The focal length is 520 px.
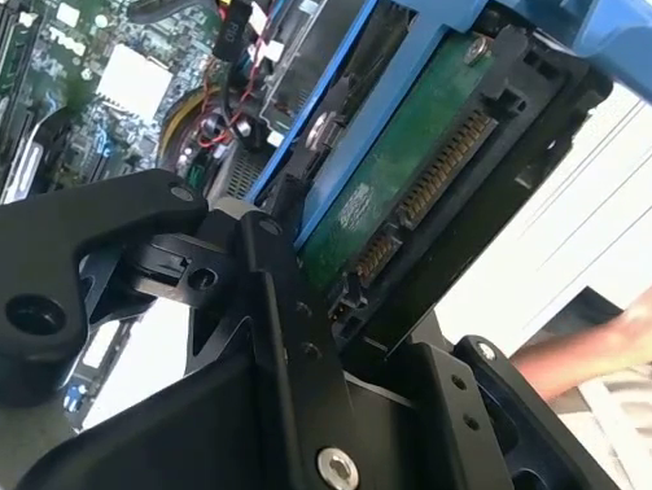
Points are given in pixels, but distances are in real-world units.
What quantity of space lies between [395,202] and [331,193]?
0.096ft

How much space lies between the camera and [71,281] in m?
0.07

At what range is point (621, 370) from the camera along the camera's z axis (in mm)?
660

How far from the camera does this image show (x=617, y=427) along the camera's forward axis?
0.64 meters

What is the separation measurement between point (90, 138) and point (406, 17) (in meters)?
0.34

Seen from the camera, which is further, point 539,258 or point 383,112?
point 539,258

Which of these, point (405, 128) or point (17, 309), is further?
point (405, 128)

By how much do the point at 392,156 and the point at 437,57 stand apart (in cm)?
2.4

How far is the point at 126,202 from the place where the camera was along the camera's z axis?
9.8 cm

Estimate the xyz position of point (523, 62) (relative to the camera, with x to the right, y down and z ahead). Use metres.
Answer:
(0.034, -0.031, 0.088)

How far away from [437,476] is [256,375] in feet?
0.11

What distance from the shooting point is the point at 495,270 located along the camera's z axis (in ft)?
1.62

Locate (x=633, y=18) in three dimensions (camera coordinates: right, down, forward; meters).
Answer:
(0.046, -0.034, 0.078)

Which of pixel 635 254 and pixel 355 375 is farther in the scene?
pixel 635 254

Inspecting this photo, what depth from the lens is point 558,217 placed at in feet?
1.52

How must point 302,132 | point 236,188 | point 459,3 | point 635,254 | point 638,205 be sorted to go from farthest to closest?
point 635,254 > point 638,205 > point 236,188 > point 302,132 > point 459,3

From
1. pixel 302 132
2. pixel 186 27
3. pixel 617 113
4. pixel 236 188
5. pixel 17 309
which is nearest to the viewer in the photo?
pixel 17 309

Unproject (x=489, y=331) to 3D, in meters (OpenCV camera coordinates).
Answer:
(0.167, 0.088, 0.533)

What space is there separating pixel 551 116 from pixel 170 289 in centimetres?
8.0

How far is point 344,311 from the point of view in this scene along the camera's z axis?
11.2 centimetres

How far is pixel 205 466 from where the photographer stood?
0.07 m

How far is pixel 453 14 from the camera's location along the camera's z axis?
0.11 meters

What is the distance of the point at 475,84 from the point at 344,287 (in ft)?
0.16
